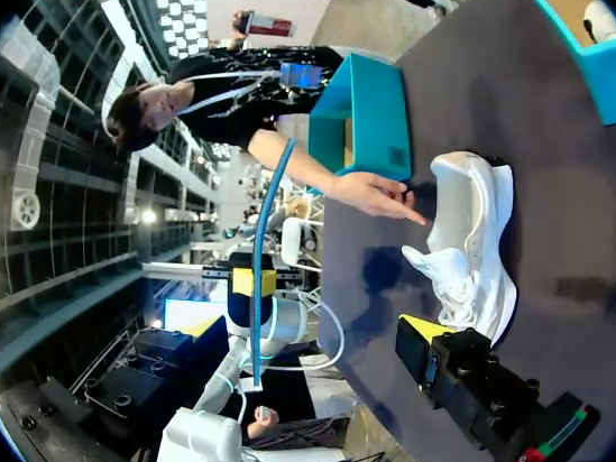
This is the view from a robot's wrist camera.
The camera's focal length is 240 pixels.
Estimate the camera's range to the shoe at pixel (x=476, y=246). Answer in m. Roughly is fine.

Looks like 0.20 m.

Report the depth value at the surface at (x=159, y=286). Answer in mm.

About 6190 mm from the camera.

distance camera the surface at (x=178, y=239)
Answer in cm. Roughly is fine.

It's roughly 695 cm from the lens.

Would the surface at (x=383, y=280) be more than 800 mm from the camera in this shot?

No

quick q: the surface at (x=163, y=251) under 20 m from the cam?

Yes

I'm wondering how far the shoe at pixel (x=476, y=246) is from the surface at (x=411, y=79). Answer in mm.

Best guess: 443 mm.

